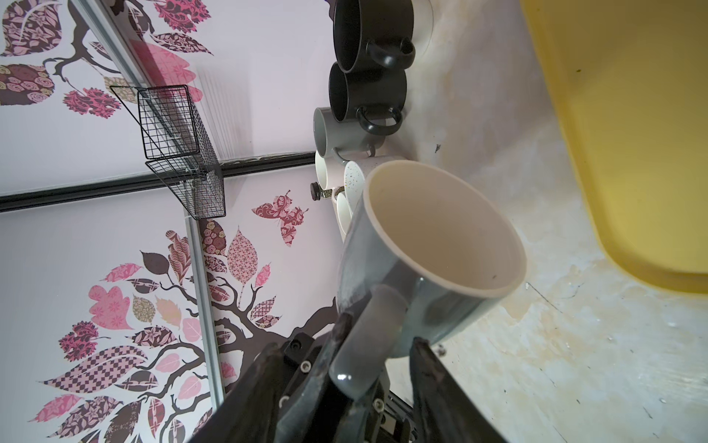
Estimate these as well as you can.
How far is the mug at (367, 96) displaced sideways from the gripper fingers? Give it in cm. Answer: 3.8 centimeters to the right.
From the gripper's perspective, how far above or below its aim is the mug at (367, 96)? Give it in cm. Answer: 6.4 centimeters up.
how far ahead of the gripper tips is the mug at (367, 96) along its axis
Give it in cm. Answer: 32.0 centimeters.
